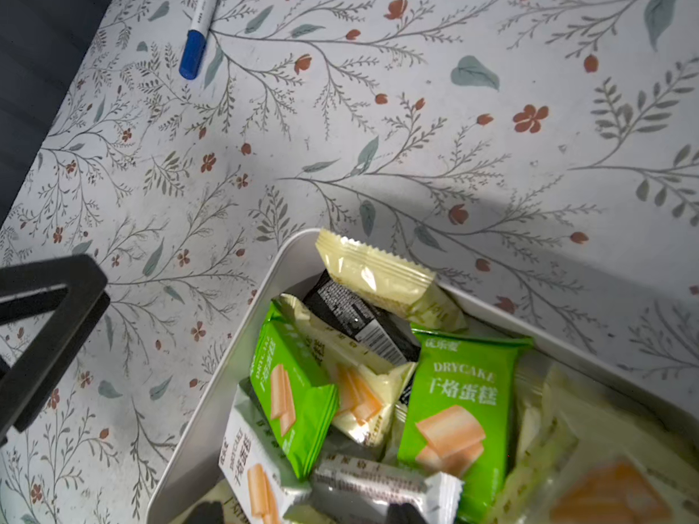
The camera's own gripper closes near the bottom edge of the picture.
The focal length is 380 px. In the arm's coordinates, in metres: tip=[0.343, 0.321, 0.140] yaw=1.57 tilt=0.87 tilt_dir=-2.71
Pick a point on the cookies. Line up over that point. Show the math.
Cookies: pixel (457, 401)
Spot straight below the gripper: (394, 484)
Error right in the picture ≈ 0.028 m
Error up in the picture ≈ 0.033 m
Picture right, in the arm's axes = (cos(yaw), sin(yaw)) = (cos(1.57), sin(1.57)) = (0.001, 1.000)
Picture up, in the arm's axes = (-sin(yaw), cos(yaw)) = (-1.000, 0.001)
Move = error right × picture right + error up × picture up = 0.028 × (0.001, 1.000) + 0.033 × (-1.000, 0.001) = (-0.033, 0.028) m
Goal = tip + move = (0.343, 0.321) + (-0.033, 0.028) = (0.310, 0.349) m
Distance to move = √((-0.033)² + 0.028²) = 0.043 m
Lined up already (within 0.02 m)? 0.043 ≥ 0.02, so no
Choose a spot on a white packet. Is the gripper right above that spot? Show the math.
White packet: pixel (381, 490)
Spot straight below the gripper: (394, 484)
Error right in the picture ≈ -0.006 m
Error up in the picture ≈ -0.003 m
Picture right, in the arm's axes = (cos(yaw), sin(yaw)) = (cos(1.57), sin(1.57)) = (0.001, 1.000)
Picture up, in the arm's axes = (-sin(yaw), cos(yaw)) = (-1.000, 0.001)
Move = error right × picture right + error up × picture up = -0.006 × (0.001, 1.000) + (-0.003) × (-1.000, 0.001) = (0.003, -0.006) m
Goal = tip + move = (0.343, 0.321) + (0.003, -0.006) = (0.346, 0.315) m
Distance to move = √(0.003² + (-0.006)²) = 0.007 m
Lined up (within 0.02 m)? 0.007 < 0.02, so yes
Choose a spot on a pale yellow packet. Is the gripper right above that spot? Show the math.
Pale yellow packet: pixel (375, 272)
Spot straight below the gripper: (394, 484)
Error right in the picture ≈ 0.007 m (as if seen from straight overhead; perspective puts the point's pixel left of the landing spot)
Error up in the picture ≈ 0.077 m
Picture right, in the arm's axes = (cos(yaw), sin(yaw)) = (cos(1.57), sin(1.57)) = (0.001, 1.000)
Picture up, in the arm's axes = (-sin(yaw), cos(yaw)) = (-1.000, 0.001)
Move = error right × picture right + error up × picture up = 0.007 × (0.001, 1.000) + 0.077 × (-1.000, 0.001) = (-0.077, 0.007) m
Goal = tip + move = (0.343, 0.321) + (-0.077, 0.007) = (0.266, 0.328) m
Distance to move = √((-0.077)² + 0.007²) = 0.077 m
Lined up (within 0.02 m)? 0.077 ≥ 0.02, so no
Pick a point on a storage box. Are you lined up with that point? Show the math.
Storage box: pixel (205, 436)
Spot straight below the gripper: (394, 484)
Error right in the picture ≈ -0.110 m
Error up in the picture ≈ 0.017 m
Picture right, in the arm's axes = (cos(yaw), sin(yaw)) = (cos(1.57), sin(1.57)) = (0.001, 1.000)
Picture up, in the arm's axes = (-sin(yaw), cos(yaw)) = (-1.000, 0.001)
Move = error right × picture right + error up × picture up = -0.110 × (0.001, 1.000) + 0.017 × (-1.000, 0.001) = (-0.017, -0.110) m
Goal = tip + move = (0.343, 0.321) + (-0.017, -0.110) = (0.326, 0.211) m
Distance to move = √((-0.017)² + (-0.110)²) = 0.111 m
Lined up (within 0.02 m)? 0.111 ≥ 0.02, so no
